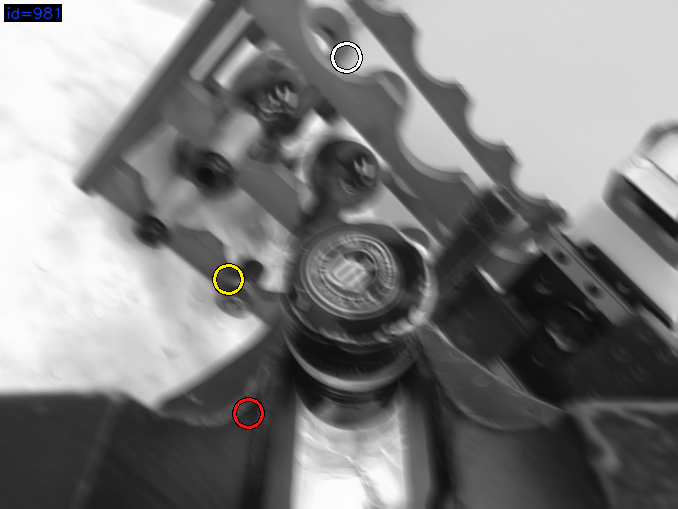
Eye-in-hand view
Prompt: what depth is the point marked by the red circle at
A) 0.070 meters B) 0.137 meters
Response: A

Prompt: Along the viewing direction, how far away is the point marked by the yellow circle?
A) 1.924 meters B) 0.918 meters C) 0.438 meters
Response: C

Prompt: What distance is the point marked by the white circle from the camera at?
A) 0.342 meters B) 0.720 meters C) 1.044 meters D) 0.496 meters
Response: D

